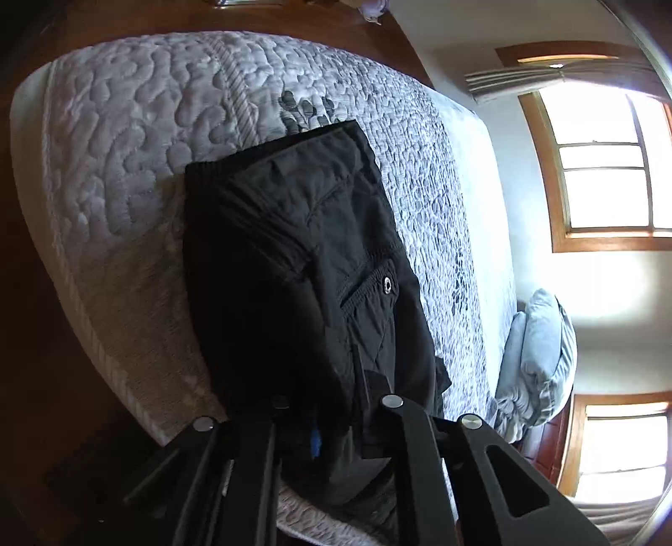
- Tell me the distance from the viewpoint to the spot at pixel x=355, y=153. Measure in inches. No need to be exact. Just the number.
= 7
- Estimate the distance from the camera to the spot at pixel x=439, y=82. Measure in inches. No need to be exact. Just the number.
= 56
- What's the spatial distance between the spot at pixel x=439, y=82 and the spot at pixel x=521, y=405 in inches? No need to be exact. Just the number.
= 91
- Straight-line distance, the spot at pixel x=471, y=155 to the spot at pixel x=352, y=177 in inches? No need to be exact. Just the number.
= 34
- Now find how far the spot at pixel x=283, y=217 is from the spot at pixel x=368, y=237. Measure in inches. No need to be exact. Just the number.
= 4
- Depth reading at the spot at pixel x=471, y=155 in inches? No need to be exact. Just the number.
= 30
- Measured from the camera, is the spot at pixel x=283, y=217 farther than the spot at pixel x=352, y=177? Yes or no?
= no
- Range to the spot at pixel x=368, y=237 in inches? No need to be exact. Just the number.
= 7
